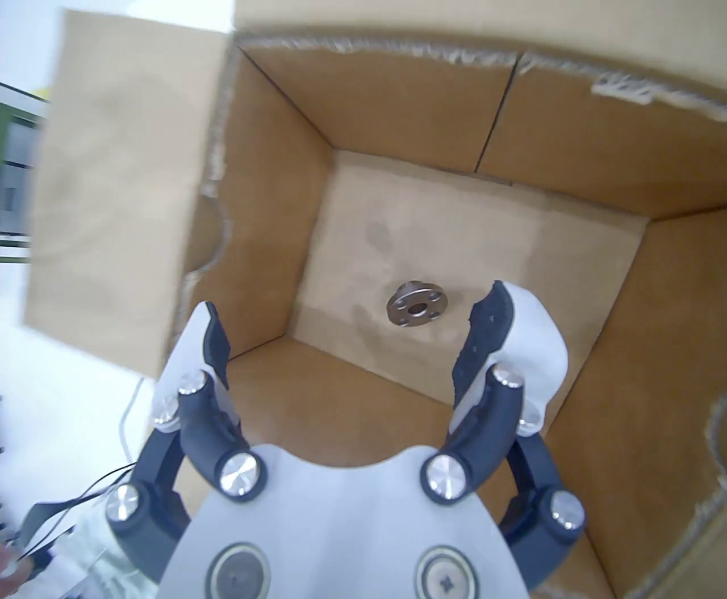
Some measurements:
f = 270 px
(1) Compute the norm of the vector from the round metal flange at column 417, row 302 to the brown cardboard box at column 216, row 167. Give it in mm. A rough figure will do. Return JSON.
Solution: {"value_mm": 183}
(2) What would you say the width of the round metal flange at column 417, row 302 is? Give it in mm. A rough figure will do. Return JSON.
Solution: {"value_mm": 54}
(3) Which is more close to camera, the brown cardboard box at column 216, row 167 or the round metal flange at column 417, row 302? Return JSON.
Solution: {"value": "brown cardboard box"}
